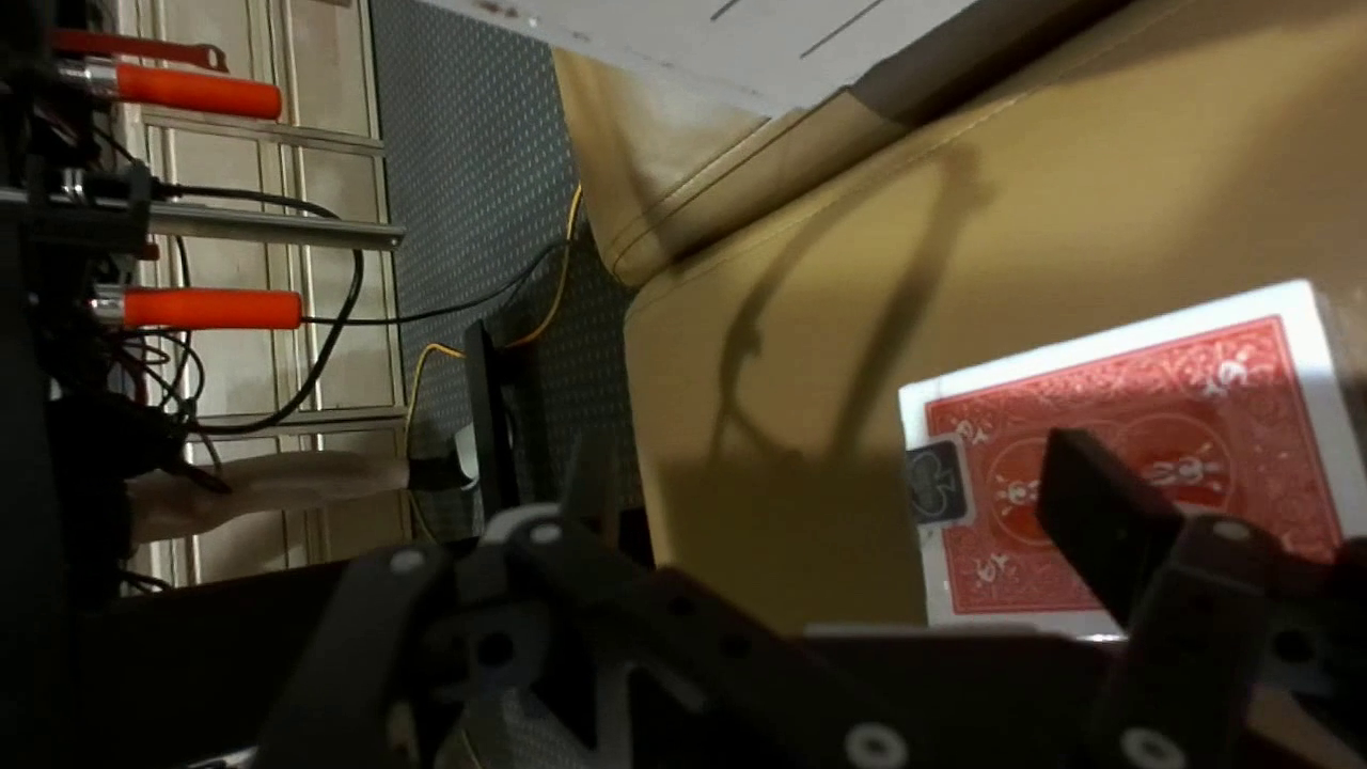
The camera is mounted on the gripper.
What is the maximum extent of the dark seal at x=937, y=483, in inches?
0.8 inches
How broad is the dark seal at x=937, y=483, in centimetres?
1.4 centimetres
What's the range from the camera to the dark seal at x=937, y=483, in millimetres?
199 millimetres
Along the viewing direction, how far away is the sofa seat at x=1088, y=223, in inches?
8.6 inches
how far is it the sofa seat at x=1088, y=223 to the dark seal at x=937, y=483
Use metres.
0.087 metres
